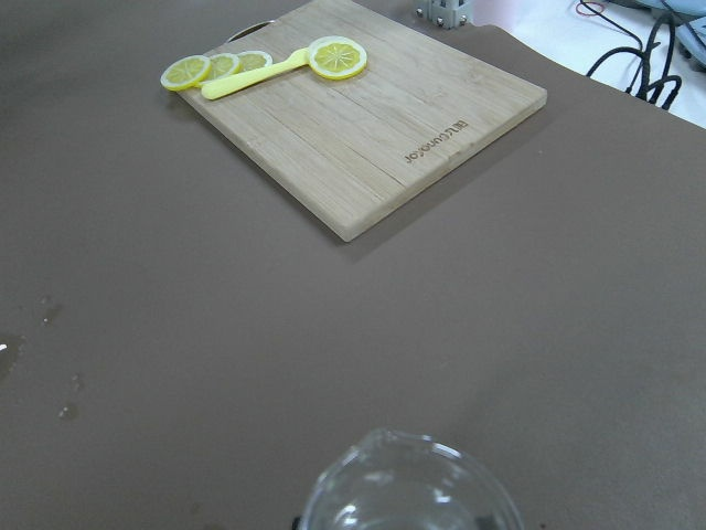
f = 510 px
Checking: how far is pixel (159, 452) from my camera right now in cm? 31.5 centimetres
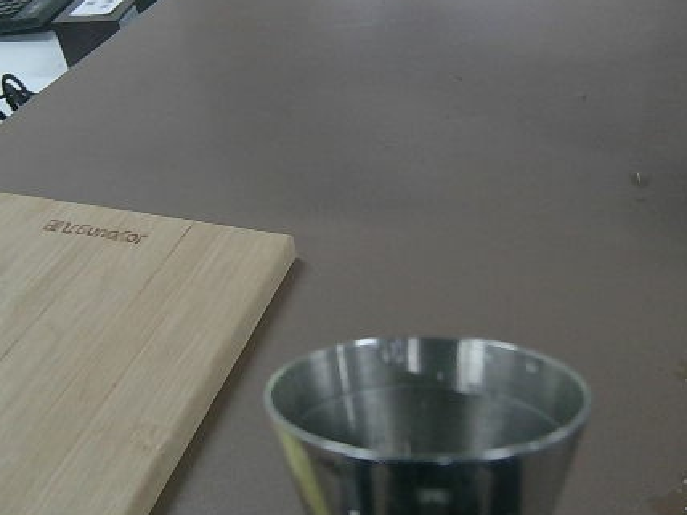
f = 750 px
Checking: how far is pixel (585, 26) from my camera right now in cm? 62.1 centimetres
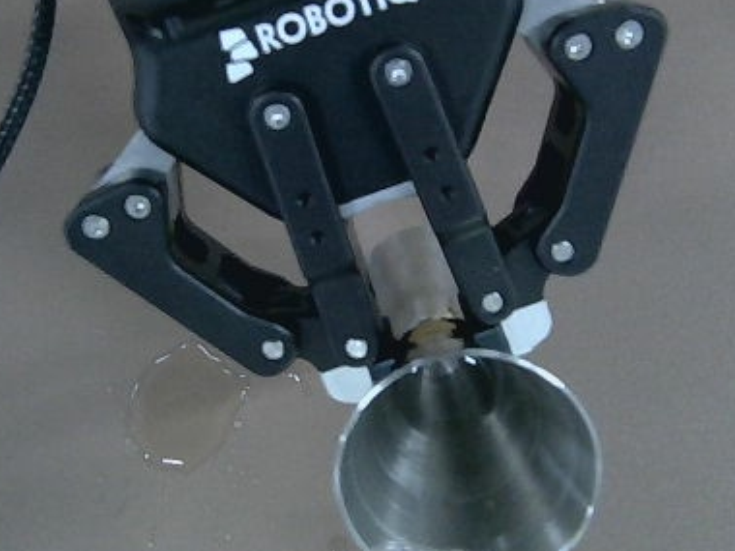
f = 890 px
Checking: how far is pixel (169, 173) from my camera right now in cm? 17.1 centimetres
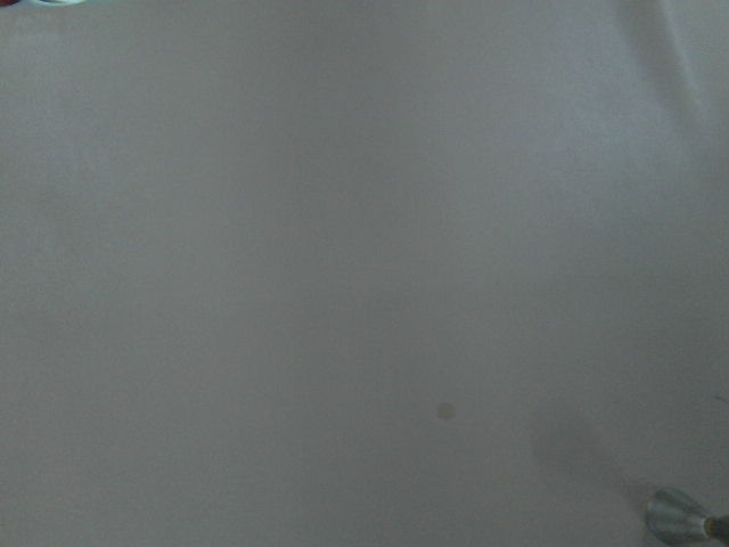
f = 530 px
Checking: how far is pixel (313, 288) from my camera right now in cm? 45.0 centimetres
